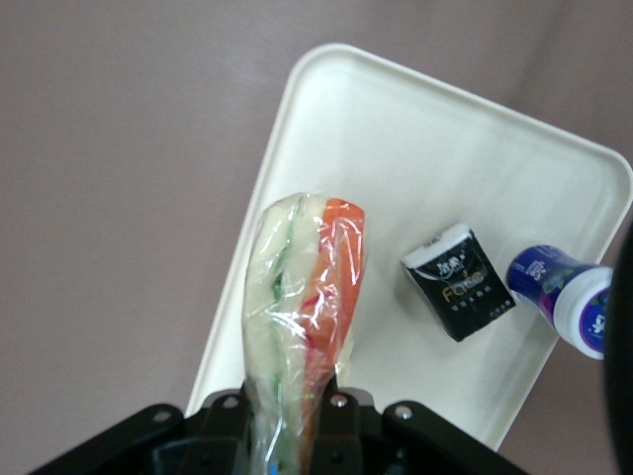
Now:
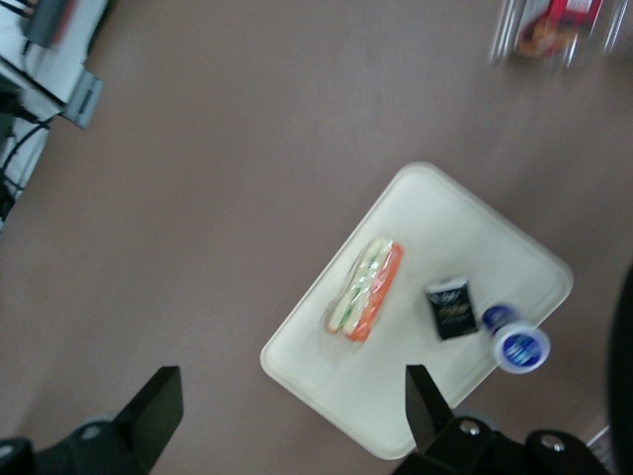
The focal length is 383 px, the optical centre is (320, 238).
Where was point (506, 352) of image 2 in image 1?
[593, 329]
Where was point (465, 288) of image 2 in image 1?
[471, 243]
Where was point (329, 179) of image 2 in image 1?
[178, 129]
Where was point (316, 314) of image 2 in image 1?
[242, 365]
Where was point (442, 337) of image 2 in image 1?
[458, 332]
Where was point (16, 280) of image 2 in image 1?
out of view
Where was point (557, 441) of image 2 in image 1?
on the gripper
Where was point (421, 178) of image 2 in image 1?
[336, 75]
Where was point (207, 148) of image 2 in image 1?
out of view
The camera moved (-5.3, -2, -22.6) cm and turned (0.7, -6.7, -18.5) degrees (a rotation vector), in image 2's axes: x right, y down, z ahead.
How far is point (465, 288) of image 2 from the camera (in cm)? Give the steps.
Match in image 1: (471, 243)
Lens distortion: small
Corrected for the turn = (471, 243) rotated by (-0.7, 6.7, 18.5) degrees = (514, 306)
Disparity in x = 514 - 465 = 49 px
Pixels from centre = 514 - 320 = 194 px
Depth = (focal length * move right - pixels from centre * move ahead) / disparity = (383 * (-5.3) - 194 * (-22.6)) / 49 = (-2029.9 - (-4384.4)) / 49 = 2354.5 / 49 = 48.1 cm
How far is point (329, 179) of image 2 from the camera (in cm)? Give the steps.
Match in image 1: (178, 129)
Lens distortion: small
Corrected for the turn = (178, 129) rotated by (-0.7, 6.7, 18.5) degrees = (266, 106)
Disparity in y = 106 - 179 = -73 px
Pixels from centre = 106 - 238 = -132 px
Depth = (focal length * move down - pixels from centre * move ahead) / disparity = (383 * (-2) - (-132) * (-22.6)) / (-73) = (-766 - 2983.2) / (-73) = -3749.2 / (-73) = 51.4 cm
